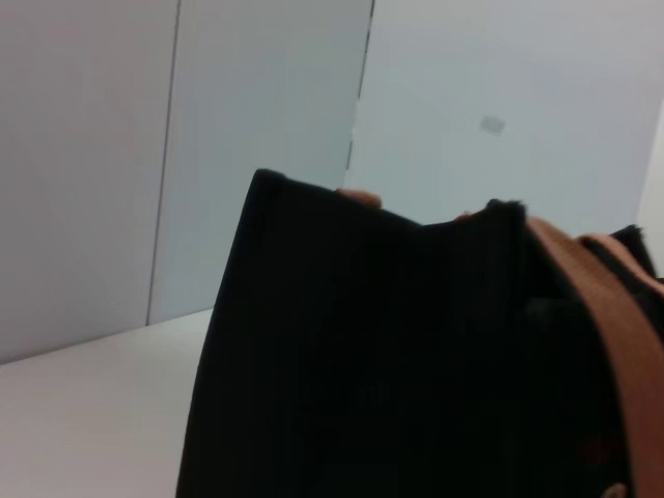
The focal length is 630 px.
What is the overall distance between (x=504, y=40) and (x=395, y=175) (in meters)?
0.235

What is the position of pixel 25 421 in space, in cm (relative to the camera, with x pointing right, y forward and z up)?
(-19.3, 41.1, -10.9)

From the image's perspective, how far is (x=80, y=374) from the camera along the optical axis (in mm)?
493

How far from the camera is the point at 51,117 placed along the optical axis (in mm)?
475

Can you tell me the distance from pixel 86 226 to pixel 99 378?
126mm

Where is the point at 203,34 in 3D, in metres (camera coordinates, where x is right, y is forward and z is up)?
(-0.115, 0.604, 0.207)

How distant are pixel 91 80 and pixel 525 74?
0.587 meters

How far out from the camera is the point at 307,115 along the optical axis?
2.694 feet

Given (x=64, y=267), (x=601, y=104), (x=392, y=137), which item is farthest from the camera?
(x=392, y=137)

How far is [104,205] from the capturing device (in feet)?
1.774

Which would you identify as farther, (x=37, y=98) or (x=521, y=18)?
(x=521, y=18)

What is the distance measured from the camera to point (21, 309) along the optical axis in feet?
1.606

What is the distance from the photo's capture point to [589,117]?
0.836 meters

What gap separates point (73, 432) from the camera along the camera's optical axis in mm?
408

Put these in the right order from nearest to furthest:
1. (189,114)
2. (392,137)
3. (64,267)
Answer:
(64,267)
(189,114)
(392,137)

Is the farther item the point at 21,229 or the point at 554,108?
the point at 554,108

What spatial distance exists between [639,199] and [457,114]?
0.867 feet

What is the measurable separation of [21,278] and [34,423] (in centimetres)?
12.4

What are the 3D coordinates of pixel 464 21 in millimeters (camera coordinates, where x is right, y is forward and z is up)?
(192, 879, 319)

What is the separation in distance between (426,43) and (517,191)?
0.806 ft

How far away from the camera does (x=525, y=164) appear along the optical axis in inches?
34.37

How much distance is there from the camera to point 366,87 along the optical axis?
0.938 m

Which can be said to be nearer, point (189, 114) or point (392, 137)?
point (189, 114)
